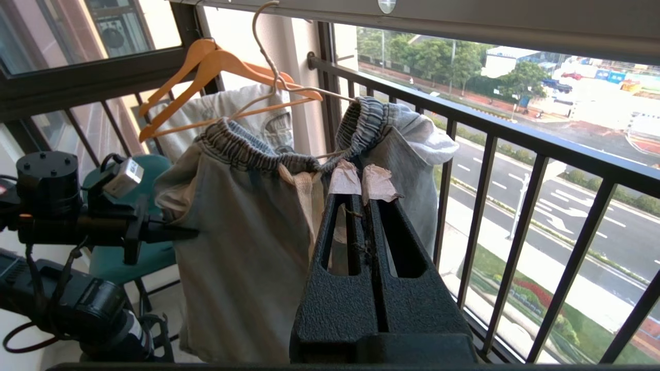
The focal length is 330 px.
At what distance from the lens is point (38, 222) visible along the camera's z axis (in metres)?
0.438

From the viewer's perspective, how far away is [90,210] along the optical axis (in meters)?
0.459

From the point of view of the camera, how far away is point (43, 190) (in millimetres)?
407

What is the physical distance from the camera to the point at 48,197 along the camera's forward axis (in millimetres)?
415

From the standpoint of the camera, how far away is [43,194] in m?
0.409

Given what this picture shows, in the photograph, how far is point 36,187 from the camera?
40.1 cm

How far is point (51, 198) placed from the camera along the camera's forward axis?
418 mm

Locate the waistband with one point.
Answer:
(247, 149)

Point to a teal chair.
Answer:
(149, 252)
